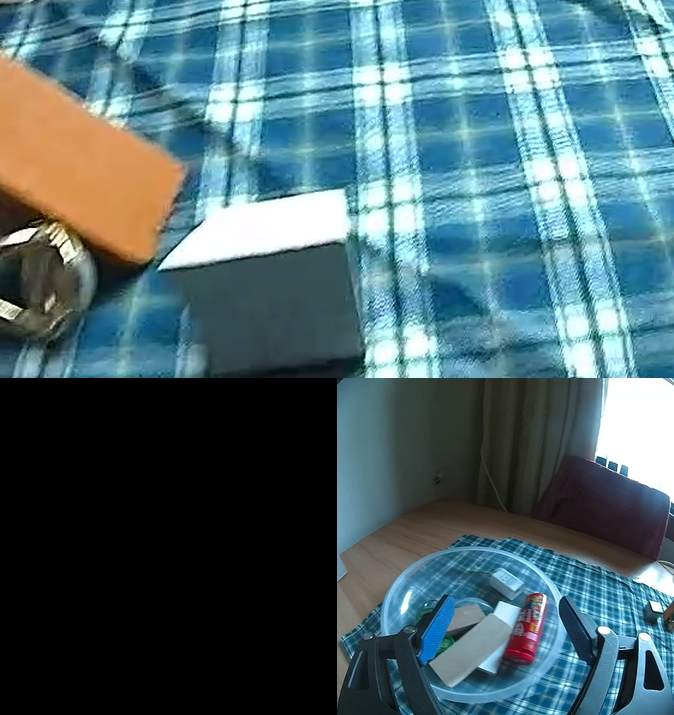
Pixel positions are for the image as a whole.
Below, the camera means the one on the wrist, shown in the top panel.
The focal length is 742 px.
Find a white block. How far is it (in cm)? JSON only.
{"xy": [275, 283], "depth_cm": 11.9}
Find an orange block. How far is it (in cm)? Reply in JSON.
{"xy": [53, 157], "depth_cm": 15.8}
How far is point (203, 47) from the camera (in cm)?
20.8
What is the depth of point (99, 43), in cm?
21.5
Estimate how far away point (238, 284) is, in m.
0.118
